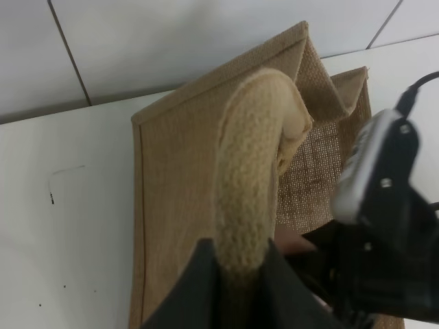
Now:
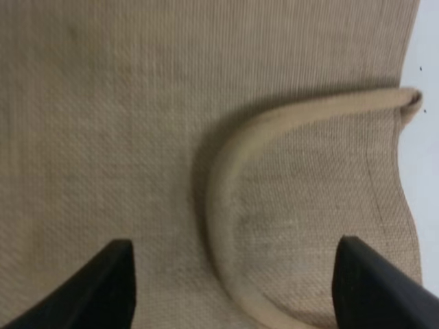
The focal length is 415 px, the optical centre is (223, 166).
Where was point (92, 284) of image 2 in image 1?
on the gripper
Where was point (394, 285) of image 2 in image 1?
on the gripper
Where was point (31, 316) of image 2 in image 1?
on the gripper
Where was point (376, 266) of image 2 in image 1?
on the gripper
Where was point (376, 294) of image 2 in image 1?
on the gripper
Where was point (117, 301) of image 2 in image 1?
on the gripper
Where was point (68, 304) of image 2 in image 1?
on the gripper
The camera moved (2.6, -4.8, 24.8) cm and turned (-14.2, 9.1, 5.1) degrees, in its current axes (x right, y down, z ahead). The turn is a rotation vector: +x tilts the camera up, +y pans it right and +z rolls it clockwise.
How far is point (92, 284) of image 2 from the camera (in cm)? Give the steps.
Match in image 1: it moves with the camera, so can't triangulate
Depth by eye ≈ 9.6 cm
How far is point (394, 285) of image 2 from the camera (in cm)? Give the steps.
Match in image 1: it moves with the camera, so can't triangulate
Depth by eye ≈ 9.3 cm
